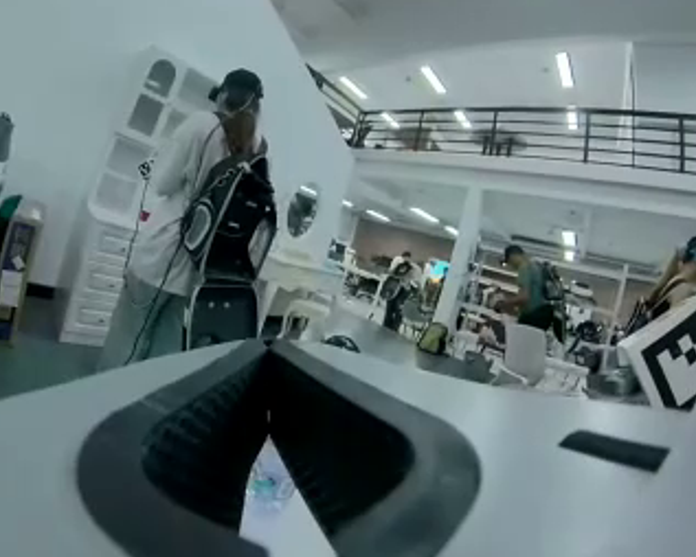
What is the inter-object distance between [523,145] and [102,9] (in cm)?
555.7

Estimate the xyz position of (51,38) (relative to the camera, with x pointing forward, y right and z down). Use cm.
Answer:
(108.8, -173.4, -134.7)

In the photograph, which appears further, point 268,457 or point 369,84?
point 369,84

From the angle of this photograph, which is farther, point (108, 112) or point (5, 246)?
point (108, 112)

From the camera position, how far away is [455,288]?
185.78 inches

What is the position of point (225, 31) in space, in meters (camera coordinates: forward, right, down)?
(1.941, -0.886, -1.885)

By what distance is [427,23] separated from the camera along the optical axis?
483.3 centimetres

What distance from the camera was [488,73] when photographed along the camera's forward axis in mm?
5392

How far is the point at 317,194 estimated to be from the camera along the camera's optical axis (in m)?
3.364

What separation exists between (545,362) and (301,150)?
9.053ft

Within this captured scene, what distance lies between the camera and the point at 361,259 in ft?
21.582

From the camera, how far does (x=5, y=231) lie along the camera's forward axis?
987 millimetres

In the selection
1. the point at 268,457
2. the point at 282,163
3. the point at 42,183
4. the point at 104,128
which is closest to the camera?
the point at 268,457

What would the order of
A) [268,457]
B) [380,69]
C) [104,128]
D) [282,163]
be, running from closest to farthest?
[268,457]
[104,128]
[282,163]
[380,69]

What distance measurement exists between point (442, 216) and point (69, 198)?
5.559 meters

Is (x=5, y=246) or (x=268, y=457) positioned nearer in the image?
(x=268, y=457)

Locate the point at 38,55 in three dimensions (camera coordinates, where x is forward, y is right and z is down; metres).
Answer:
(1.078, -1.791, -1.214)

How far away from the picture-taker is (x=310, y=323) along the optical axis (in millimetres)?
3589

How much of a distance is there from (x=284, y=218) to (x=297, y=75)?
1.388m

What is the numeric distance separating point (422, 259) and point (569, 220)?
96.68 inches

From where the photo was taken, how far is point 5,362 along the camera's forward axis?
3.366 feet

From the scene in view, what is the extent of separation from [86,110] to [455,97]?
656.7 cm

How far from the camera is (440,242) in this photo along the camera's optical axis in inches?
233.25
